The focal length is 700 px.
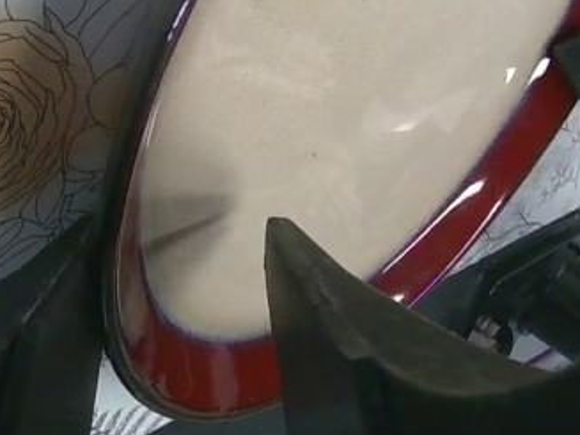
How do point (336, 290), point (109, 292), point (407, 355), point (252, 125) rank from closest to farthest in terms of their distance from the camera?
point (407, 355), point (336, 290), point (109, 292), point (252, 125)

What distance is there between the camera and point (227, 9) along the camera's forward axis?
0.436 feet

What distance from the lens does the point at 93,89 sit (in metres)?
0.127

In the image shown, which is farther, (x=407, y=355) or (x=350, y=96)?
(x=350, y=96)

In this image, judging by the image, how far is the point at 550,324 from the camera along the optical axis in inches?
18.21

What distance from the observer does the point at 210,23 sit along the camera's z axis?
13.1 cm

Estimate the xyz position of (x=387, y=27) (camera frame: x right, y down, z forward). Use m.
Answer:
(0.024, -0.048, 0.176)

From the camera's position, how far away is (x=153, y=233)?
15.1 cm

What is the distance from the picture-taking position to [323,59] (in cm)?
16.4

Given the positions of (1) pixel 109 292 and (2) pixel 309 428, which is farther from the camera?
(1) pixel 109 292

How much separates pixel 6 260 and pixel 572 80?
0.646 feet

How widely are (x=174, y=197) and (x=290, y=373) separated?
0.053 meters

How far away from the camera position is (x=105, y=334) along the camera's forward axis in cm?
13.4

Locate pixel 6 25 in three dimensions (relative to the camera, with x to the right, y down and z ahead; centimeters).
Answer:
(-4.6, -3.1, 10.6)

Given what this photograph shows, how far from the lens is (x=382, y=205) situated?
226mm

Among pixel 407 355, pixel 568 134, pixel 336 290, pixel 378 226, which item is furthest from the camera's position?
pixel 568 134

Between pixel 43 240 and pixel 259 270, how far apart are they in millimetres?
70

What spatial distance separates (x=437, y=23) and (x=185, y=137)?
0.282 feet

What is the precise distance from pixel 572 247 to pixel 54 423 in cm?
43.3

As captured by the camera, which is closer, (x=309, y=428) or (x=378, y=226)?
(x=309, y=428)

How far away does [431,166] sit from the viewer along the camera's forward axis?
236 millimetres

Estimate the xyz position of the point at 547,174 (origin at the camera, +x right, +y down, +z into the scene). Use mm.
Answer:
(133, -23, 385)
